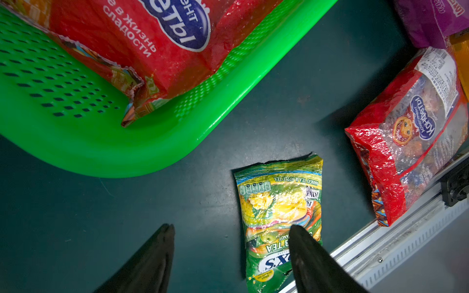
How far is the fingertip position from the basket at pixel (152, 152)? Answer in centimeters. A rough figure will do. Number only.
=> 7
